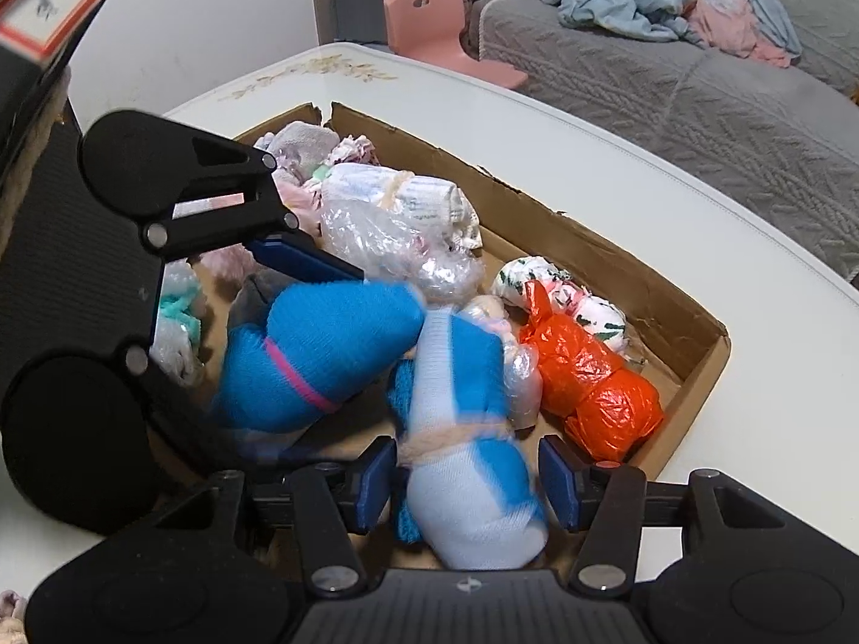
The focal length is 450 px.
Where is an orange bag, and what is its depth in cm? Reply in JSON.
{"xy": [608, 405], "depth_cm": 16.1}
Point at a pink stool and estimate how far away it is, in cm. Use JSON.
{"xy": [425, 16], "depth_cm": 79.8}
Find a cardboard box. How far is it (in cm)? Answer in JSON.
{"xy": [685, 345], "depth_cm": 18.6}
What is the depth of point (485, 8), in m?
0.84
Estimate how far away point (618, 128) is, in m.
0.82
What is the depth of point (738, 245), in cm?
27.7
